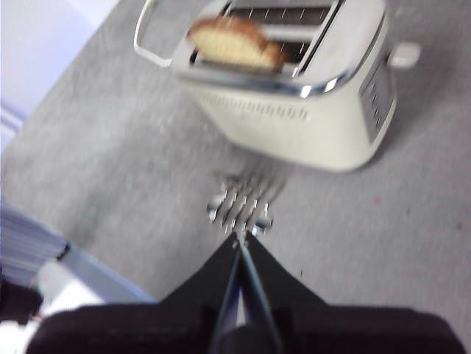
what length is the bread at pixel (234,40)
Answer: 106 millimeters
